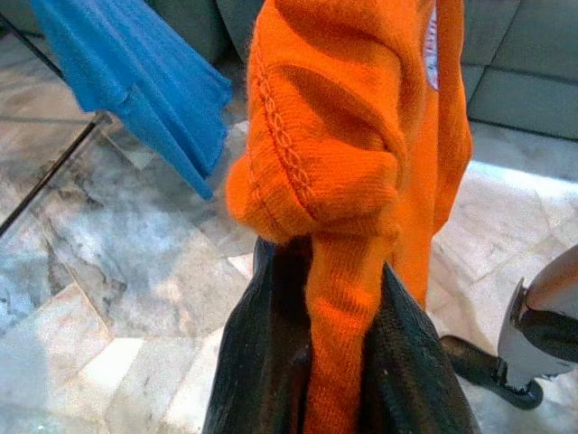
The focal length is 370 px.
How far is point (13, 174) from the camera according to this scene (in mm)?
1099

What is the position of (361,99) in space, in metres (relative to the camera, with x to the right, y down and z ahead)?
(0.012, -0.020, 0.063)

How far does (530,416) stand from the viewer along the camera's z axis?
0.66m

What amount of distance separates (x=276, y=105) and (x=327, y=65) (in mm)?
12

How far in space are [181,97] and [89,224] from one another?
447 mm

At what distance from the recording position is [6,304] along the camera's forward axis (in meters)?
0.88

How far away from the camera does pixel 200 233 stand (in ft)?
3.04

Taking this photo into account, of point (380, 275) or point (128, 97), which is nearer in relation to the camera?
point (380, 275)

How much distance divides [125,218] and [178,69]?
41.7cm

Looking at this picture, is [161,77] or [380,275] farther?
[161,77]

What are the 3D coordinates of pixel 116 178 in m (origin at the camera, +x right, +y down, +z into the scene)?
(-0.510, -0.109, 1.051)

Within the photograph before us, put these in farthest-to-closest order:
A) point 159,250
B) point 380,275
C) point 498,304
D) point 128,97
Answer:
point 159,250 > point 498,304 > point 128,97 > point 380,275

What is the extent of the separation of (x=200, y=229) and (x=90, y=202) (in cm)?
34.8

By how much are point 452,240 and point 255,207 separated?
2.959 feet

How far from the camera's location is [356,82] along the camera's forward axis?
0.210ft

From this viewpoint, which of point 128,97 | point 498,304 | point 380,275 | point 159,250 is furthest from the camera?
point 159,250

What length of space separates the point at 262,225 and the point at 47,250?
1095mm

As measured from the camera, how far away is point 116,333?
0.81 m

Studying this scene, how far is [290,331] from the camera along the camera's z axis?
0.199 feet

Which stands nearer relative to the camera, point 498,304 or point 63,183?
point 498,304

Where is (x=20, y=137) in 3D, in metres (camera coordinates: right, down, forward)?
(-0.887, -0.256, 1.180)

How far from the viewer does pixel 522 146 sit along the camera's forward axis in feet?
3.28

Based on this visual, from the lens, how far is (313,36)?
6.8 centimetres
